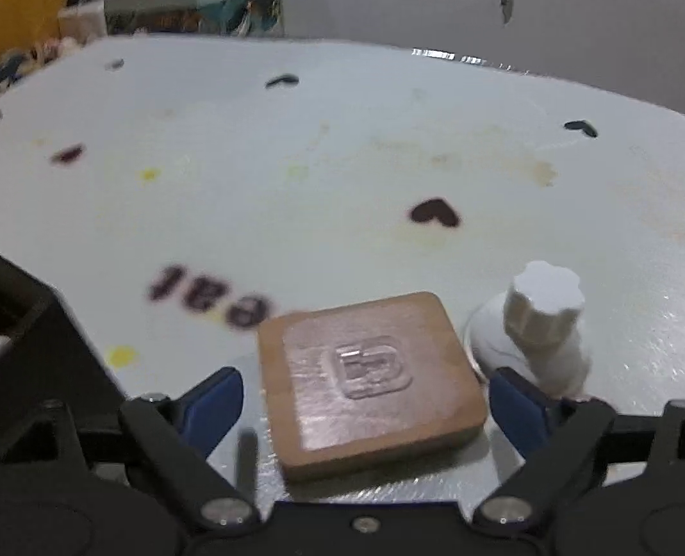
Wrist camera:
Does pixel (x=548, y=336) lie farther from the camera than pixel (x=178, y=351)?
no

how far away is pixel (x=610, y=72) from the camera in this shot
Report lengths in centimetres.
81.5 centimetres

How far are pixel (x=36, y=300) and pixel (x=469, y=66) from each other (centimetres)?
40.5 centimetres

